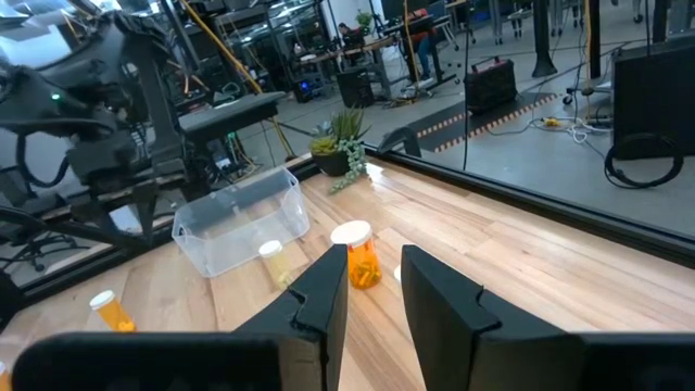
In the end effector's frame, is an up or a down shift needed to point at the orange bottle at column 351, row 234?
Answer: Down.
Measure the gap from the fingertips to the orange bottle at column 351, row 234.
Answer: Approximately 11.0 inches.
